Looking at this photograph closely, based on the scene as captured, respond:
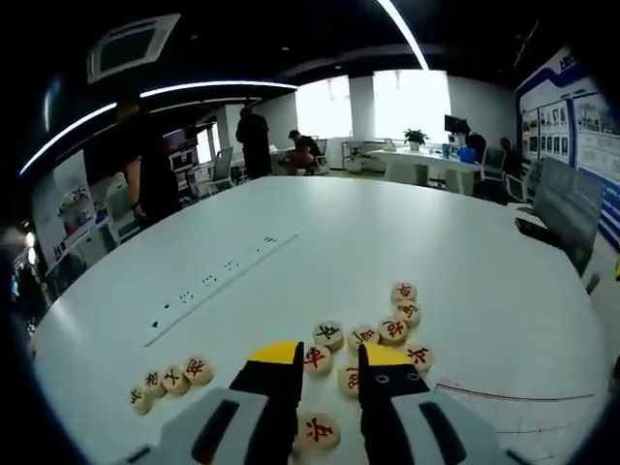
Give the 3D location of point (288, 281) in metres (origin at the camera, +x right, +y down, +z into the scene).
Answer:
(-0.045, 0.038, 0.248)

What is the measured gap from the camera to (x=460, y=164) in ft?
4.682

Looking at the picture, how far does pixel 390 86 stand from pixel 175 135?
4.187m

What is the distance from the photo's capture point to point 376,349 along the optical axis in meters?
0.097

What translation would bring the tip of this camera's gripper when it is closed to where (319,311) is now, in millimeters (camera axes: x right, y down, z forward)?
(-3, 12, 78)

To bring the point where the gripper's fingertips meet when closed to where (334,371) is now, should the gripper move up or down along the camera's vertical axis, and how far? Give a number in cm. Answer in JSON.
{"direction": "down", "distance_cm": 4.6}

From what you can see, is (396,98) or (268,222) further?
(396,98)

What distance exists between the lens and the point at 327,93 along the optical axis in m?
3.970

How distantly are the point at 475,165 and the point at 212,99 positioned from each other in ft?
18.911

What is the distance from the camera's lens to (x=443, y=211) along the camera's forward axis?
406 millimetres

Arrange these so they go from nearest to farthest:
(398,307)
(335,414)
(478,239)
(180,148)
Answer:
(335,414) < (398,307) < (478,239) < (180,148)

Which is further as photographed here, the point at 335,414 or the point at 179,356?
the point at 179,356

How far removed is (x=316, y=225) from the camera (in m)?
0.384

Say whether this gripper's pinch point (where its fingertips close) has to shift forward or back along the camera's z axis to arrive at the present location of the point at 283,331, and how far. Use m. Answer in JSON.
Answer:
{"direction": "forward", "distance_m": 0.058}

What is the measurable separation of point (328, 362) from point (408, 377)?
0.273 feet

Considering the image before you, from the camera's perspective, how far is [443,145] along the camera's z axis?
162.4 centimetres

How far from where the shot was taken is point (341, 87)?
12.262 feet

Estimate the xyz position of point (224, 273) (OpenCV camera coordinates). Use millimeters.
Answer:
(-146, 33, 271)

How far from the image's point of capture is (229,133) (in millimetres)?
4696

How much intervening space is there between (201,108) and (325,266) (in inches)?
255.25

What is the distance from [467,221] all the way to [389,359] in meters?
0.404

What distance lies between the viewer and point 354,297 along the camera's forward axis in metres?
0.215

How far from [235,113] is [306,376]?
6658mm

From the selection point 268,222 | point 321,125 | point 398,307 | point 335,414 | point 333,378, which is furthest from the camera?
point 321,125

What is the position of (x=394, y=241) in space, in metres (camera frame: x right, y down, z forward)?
(0.110, -0.014, 0.308)

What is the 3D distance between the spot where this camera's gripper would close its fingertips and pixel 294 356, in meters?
0.035
